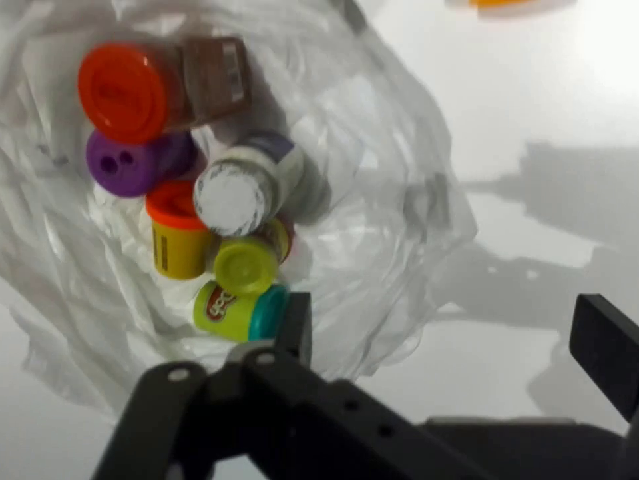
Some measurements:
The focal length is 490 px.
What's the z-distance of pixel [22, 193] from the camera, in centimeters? 32.6 centimeters
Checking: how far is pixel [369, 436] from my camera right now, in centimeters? 8.3 centimeters
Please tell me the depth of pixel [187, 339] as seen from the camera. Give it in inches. 15.1 inches
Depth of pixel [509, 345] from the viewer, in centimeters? 36.3 centimeters
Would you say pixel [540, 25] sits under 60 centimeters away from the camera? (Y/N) Y
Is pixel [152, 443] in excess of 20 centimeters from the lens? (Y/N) N
